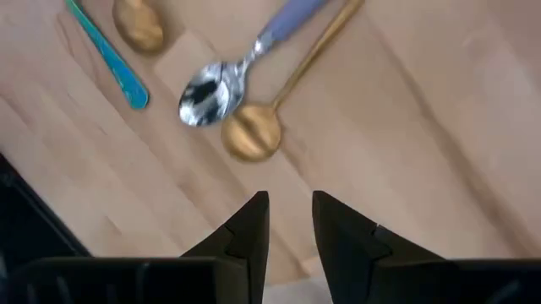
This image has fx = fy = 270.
Q: On a mirror-reversed display of this view, which side of the gold spoon at (x=138, y=22) would the lavender handle at (x=290, y=13) show up on, left or right?
A: left
Q: In a copy of this image mirrored top-to-bottom, is the gold spoon at (x=138, y=22) to the right or left of the lavender handle at (x=290, y=13)?
A: left
Q: From the camera's perspective, should a hand pushing the silver spoon at (x=213, y=95) sideways toward the gripper start on its right or left side?
A: left
